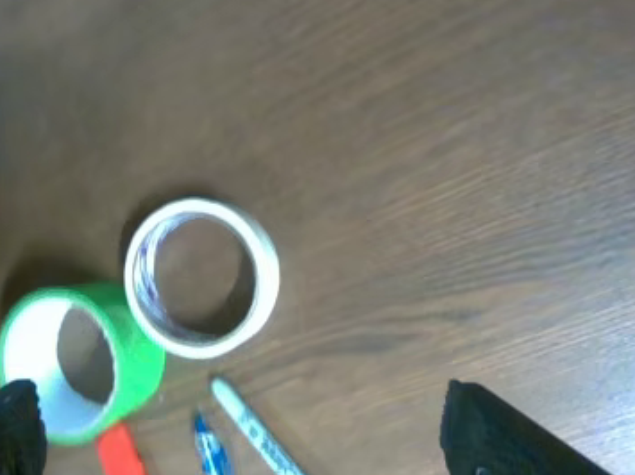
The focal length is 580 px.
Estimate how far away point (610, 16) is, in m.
0.295
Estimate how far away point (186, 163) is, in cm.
36.6
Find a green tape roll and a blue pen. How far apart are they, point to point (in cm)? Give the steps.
Green tape roll: pixel (76, 418), depth ≈ 35.4 cm
Blue pen: pixel (213, 459), depth ≈ 34.8 cm
Offset across the image ≈ 8.8 cm
Depth offset = 35.4 − 34.8 = 0.6 cm
Distance = √(offset across the image² + depth offset²) = √(8.8² + 0.6²) = 8.8 cm
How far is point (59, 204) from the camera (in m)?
0.395
